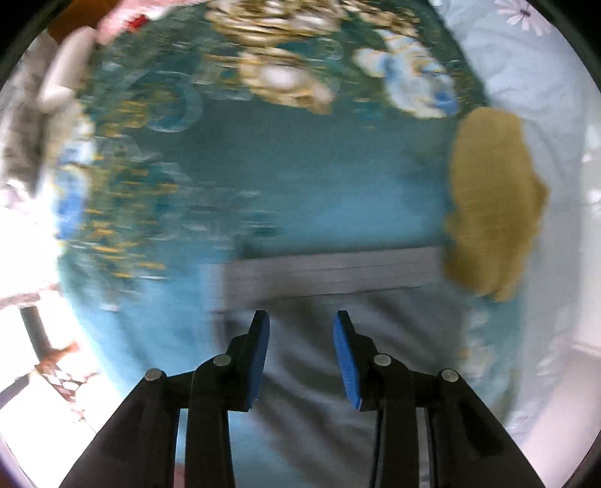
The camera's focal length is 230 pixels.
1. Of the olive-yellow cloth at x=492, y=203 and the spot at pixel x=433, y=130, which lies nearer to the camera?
the olive-yellow cloth at x=492, y=203
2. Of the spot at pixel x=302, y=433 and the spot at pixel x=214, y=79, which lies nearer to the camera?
the spot at pixel x=214, y=79
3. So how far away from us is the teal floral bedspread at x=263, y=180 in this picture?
20.5 cm
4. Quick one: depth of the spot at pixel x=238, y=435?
21.0 cm
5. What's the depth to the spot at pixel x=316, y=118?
21.1 cm
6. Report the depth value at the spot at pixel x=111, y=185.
17.1 cm
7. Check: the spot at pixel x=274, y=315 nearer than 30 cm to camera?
yes
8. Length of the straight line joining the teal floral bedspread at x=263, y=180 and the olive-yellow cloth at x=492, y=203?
25.7 cm
